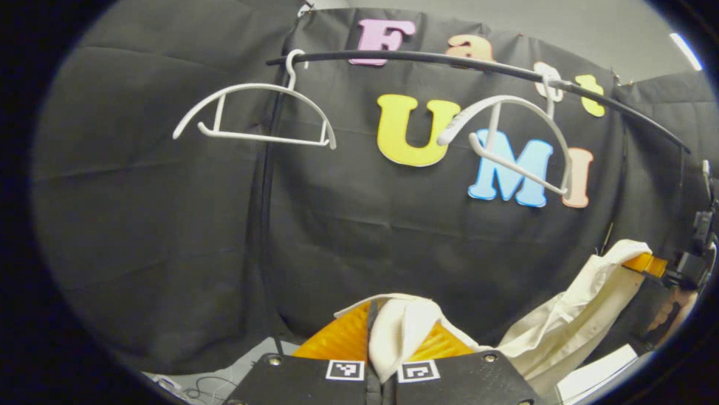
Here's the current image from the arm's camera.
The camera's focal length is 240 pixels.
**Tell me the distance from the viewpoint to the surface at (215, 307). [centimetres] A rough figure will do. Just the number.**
86

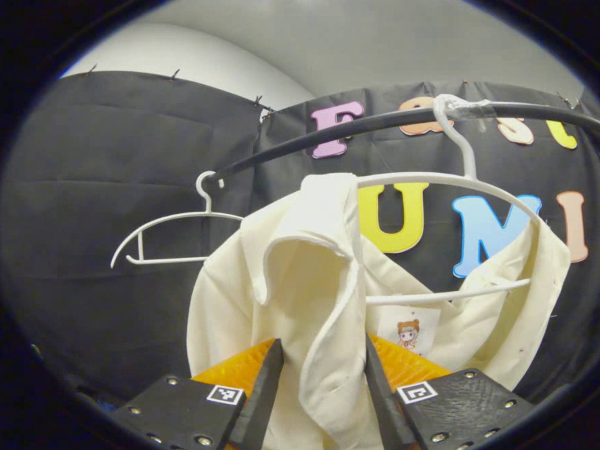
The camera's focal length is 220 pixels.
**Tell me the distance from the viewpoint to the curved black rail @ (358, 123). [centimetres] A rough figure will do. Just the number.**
22

